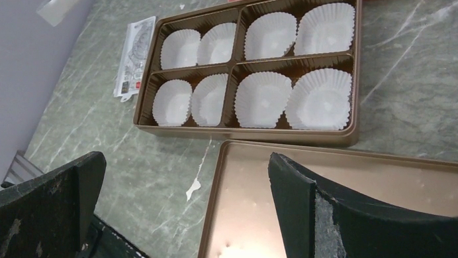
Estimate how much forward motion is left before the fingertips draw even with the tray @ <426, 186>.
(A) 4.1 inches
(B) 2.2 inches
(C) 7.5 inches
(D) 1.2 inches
B

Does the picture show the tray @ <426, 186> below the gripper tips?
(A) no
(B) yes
B

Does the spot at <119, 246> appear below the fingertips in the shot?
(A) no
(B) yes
B

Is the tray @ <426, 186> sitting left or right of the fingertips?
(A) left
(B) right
B

